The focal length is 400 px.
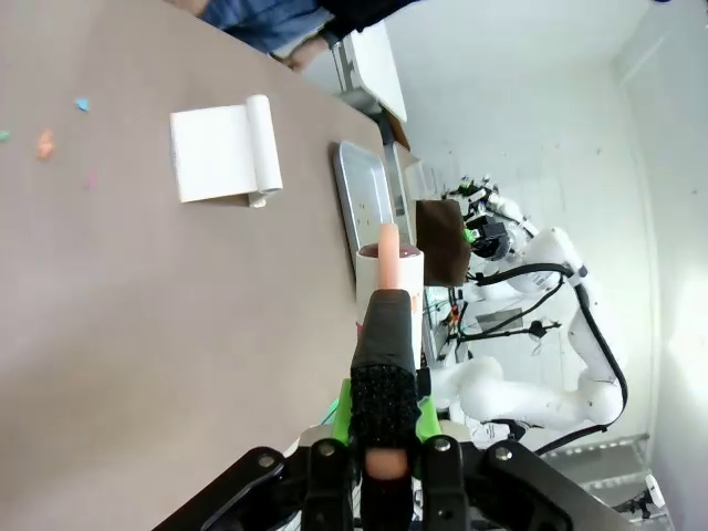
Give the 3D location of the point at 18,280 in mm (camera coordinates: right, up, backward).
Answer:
(-246, -6, -221)

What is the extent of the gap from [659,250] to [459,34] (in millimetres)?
2582

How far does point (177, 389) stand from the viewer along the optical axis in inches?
14.04

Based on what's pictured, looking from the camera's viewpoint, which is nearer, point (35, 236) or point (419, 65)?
point (35, 236)

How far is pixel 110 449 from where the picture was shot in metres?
0.269

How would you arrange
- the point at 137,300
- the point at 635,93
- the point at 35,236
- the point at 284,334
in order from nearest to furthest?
the point at 35,236 → the point at 137,300 → the point at 284,334 → the point at 635,93

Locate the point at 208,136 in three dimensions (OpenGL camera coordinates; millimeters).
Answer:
(-160, 149, -407)

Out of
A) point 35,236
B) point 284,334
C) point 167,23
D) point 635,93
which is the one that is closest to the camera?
point 35,236

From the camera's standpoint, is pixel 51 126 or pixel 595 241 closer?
pixel 51 126

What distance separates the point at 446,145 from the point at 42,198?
153.58 inches

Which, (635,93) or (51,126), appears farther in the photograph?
(635,93)

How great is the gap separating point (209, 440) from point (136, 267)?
195 millimetres

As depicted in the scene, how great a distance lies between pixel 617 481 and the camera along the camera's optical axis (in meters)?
2.924

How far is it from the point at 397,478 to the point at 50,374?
0.277 m

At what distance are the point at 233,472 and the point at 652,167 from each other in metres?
3.903

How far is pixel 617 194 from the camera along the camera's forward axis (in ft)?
10.462

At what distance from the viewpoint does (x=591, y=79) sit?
313.5 cm

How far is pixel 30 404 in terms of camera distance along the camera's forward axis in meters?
0.213

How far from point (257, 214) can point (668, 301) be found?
368.8cm

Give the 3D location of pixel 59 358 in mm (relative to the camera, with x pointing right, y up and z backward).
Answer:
(-226, -67, -245)

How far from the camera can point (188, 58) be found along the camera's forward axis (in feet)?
1.381

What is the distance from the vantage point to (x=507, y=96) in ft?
11.421

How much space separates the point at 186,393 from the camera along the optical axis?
0.366m
